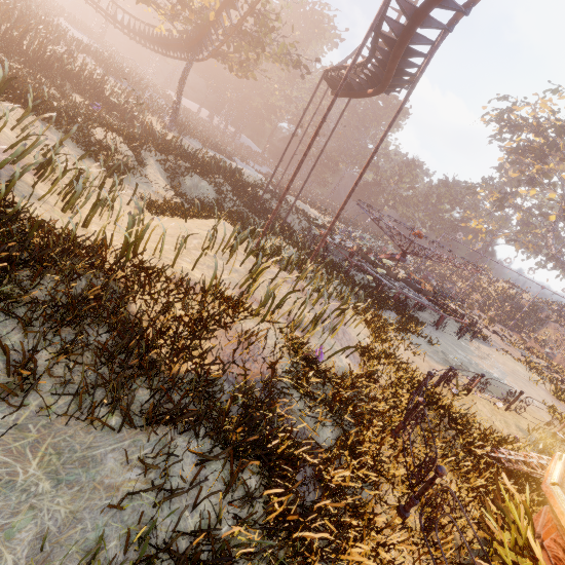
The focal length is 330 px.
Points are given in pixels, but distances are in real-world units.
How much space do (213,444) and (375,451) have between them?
3.78 metres

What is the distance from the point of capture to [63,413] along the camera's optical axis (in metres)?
3.46

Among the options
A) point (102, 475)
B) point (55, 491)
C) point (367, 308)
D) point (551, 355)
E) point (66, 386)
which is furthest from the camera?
point (551, 355)

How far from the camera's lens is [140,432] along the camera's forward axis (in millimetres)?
3691

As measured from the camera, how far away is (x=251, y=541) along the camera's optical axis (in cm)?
359

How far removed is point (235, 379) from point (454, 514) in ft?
17.1

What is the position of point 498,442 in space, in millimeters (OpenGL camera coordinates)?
(6005, -4421, -9220)

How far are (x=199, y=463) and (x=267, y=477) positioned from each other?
100 centimetres

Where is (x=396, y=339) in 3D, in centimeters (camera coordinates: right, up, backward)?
(420, -209, -1219)

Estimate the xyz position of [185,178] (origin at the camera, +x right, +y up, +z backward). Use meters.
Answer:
(-5.15, 5.56, -17.33)

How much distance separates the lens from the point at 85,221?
7.36 metres

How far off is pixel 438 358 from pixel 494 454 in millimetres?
5868

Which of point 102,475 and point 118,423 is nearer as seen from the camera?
point 102,475

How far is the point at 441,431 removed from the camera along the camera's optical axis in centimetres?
860

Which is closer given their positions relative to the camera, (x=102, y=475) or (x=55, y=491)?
(x=55, y=491)

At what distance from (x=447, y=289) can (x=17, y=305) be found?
146ft

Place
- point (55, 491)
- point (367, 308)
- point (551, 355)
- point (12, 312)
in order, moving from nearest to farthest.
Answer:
1. point (55, 491)
2. point (12, 312)
3. point (367, 308)
4. point (551, 355)

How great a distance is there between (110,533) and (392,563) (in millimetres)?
4023

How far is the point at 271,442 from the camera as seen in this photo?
4.73 metres

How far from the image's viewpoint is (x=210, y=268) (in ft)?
28.3

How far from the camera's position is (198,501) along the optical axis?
341cm

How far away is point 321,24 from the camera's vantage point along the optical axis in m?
68.9

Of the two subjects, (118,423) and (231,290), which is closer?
(118,423)
